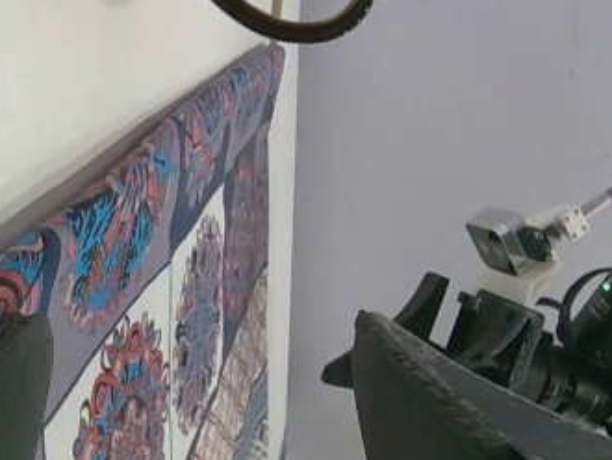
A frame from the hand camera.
Input: what is distance between point (214,345) and point (71,138)
(Unit: m)
Output: about 0.235 m
Input: Checking: how far is point (488,108) from my camera right now? (Unit: m)
Output: about 0.838 m
Input: Give me the range from the camera to point (277,281). (Unit: m)
Output: about 0.692 m
Input: What's the distance between point (171,182) and point (488,108)? (Unit: m)
Output: about 0.636 m
